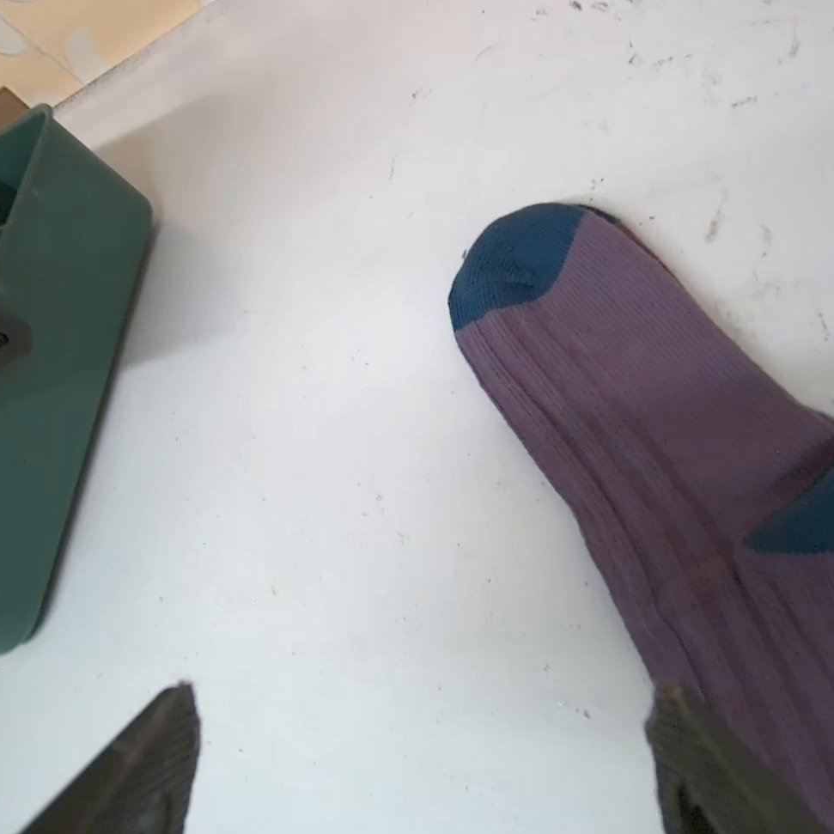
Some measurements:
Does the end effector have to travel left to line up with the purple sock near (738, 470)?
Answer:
No.
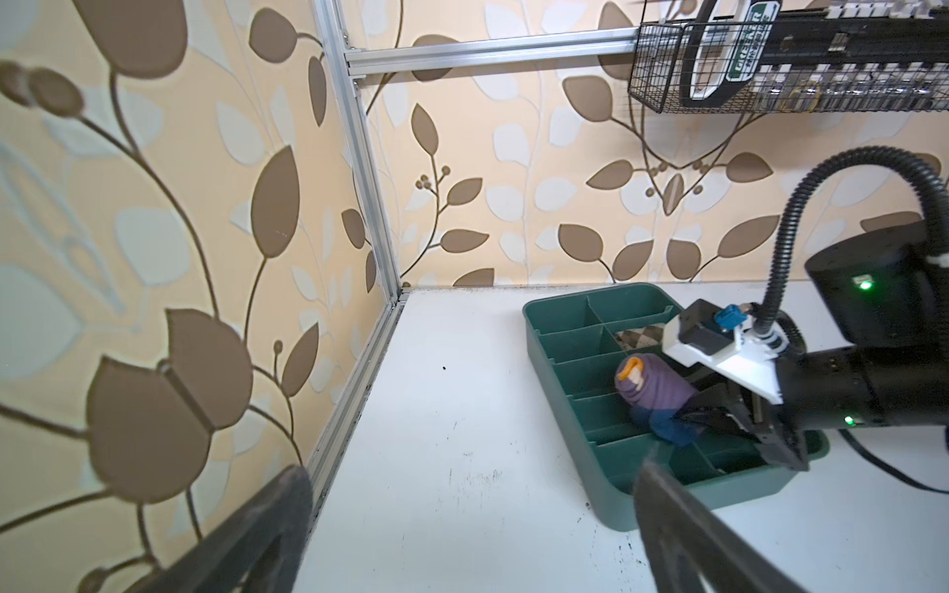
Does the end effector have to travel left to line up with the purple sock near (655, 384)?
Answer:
No.
